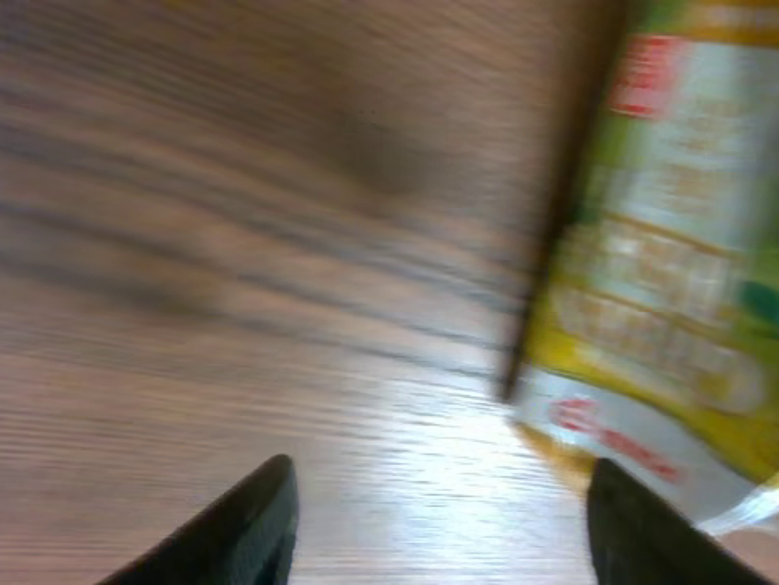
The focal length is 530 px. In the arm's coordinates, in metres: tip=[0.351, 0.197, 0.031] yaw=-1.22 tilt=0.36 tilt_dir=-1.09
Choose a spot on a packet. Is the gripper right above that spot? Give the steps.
Packet: pixel (713, 299)
Going straight down, the gripper lands at: (383, 375)
Offset right in the image ≈ 0.055 m
Offset up in the image ≈ 0.029 m
Image right, in the arm's axes = (cos(yaw), sin(yaw)) = (cos(-1.22), sin(-1.22)) = (0.344, -0.939)
Image up, in the arm's axes = (-sin(yaw), cos(yaw)) = (0.939, 0.344)
Move = offset right × image right + offset up × image up = 0.055 × (0.344, -0.939) + 0.029 × (0.939, 0.344) = (0.046, -0.042) m
New position = tip + move = (0.351, 0.197) + (0.046, -0.042) = (0.397, 0.155) m
Distance to move = √(0.046² + (-0.042)²) = 0.062 m
Lined up (within 0.02 m)? 0.062 ≥ 0.02, so no
